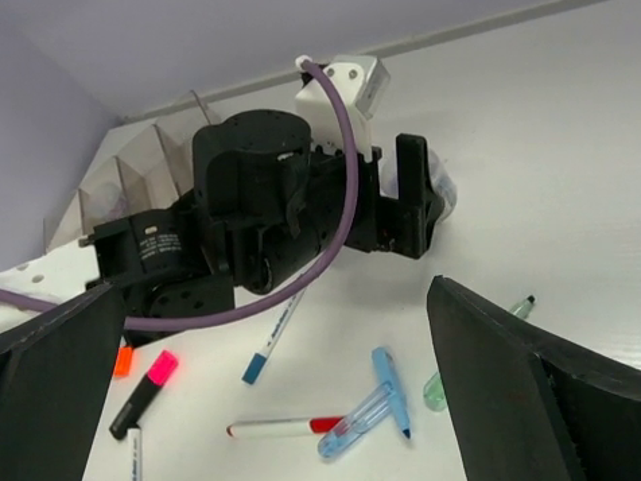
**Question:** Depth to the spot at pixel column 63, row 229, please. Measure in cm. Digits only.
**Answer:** 87.3

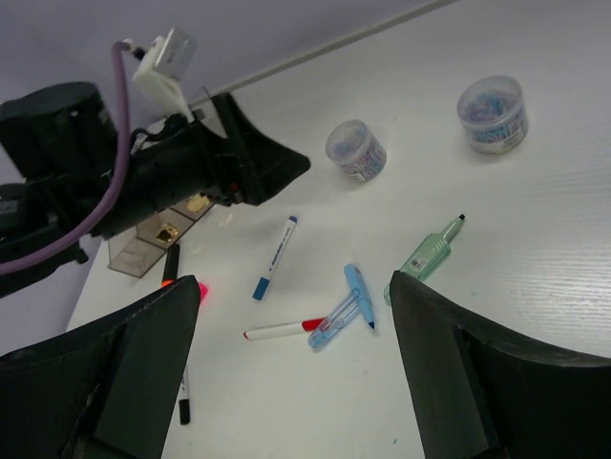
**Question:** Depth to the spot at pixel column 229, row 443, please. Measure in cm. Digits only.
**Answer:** 43.8

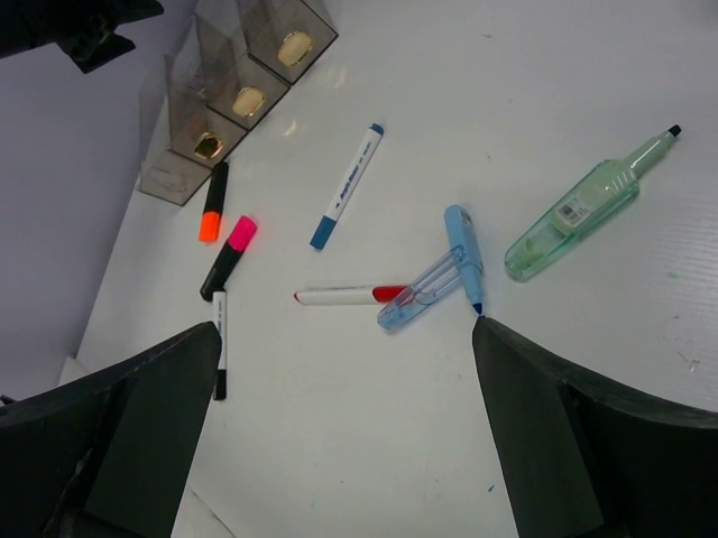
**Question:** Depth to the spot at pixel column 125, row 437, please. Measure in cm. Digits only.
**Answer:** 9.0

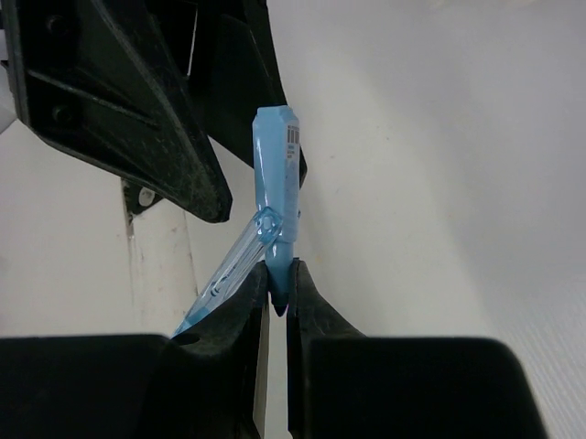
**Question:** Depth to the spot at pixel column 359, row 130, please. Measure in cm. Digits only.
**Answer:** 33.4

